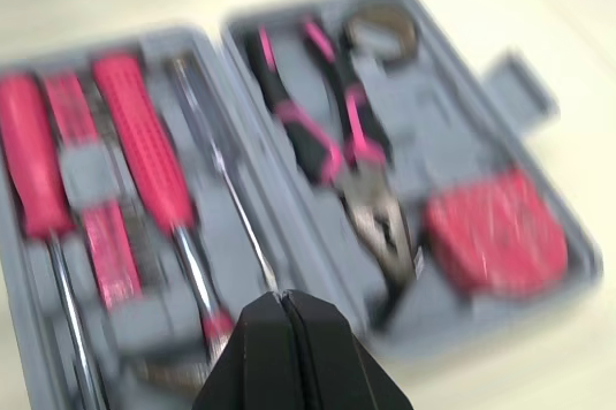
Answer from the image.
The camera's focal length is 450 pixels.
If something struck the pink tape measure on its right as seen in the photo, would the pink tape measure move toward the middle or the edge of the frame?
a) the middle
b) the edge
a)
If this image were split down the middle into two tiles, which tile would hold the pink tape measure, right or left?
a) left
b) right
b)
